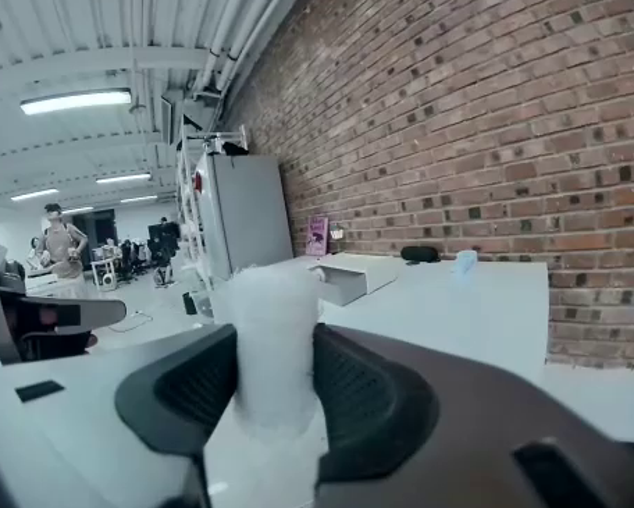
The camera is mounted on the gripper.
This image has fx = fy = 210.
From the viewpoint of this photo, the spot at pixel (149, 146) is two hundred seventy-six centimetres away.
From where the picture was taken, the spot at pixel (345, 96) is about ninety-three centimetres away.
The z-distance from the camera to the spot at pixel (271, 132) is one hundred fifty-two centimetres.
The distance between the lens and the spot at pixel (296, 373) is ten centimetres.
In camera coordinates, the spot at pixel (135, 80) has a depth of one hundred sixteen centimetres.
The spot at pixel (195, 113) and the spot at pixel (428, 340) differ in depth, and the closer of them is the spot at pixel (428, 340).
